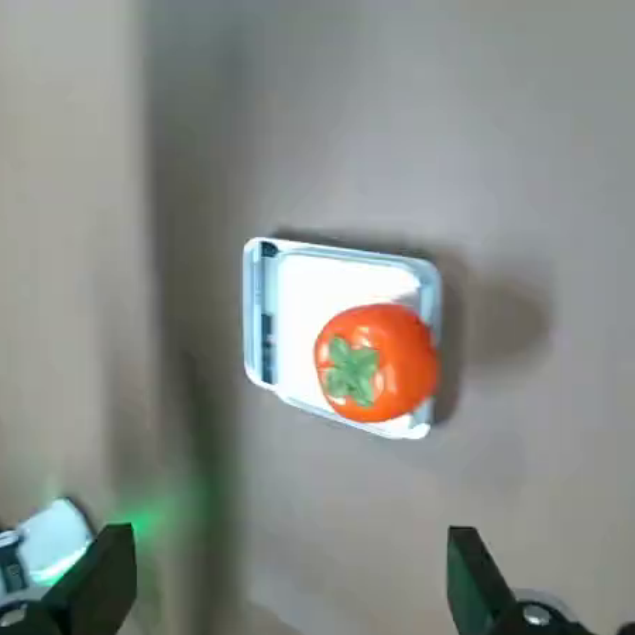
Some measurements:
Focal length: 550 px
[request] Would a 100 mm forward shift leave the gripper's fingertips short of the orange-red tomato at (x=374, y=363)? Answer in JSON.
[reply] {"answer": true}
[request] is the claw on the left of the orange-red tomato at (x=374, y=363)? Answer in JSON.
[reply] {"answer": true}
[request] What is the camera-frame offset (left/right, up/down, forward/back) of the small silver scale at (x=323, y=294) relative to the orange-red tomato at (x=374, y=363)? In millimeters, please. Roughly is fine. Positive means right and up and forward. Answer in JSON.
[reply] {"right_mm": -33, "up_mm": 52, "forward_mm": 92}
